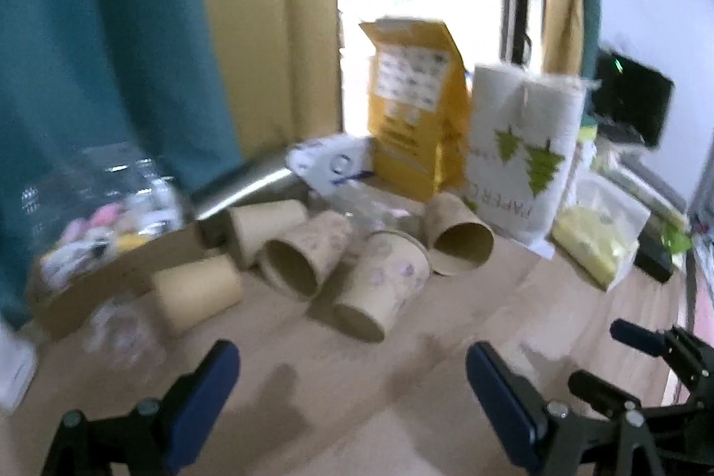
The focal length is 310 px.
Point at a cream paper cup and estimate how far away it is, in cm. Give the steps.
Position in the image: (392, 268)
Endpoints: (352, 270), (410, 300)
Span in pixels = √((410 - 352)² + (300 - 270)²) = 65 px
Physical span ≈ 5.5 cm
Depth = focal length × physical span / span in pixels = 310 × 5.5 / 65 = 26.2 cm
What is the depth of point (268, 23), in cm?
25.6
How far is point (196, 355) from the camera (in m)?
0.257
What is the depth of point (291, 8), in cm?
25.9
